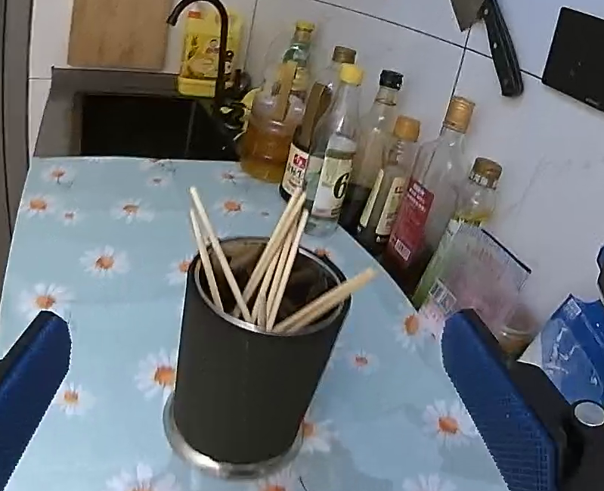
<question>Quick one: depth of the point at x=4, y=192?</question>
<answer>Its depth is about 115.9 centimetres.</answer>
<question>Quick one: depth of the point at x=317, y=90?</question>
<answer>Its depth is about 65.5 centimetres.</answer>
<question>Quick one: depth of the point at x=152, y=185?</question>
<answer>Its depth is about 70.3 centimetres.</answer>
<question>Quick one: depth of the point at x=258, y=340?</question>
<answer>Its depth is about 26.1 centimetres.</answer>
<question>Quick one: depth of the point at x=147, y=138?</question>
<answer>Its depth is about 115.0 centimetres.</answer>
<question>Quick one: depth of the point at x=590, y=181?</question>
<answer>Its depth is about 41.0 centimetres.</answer>
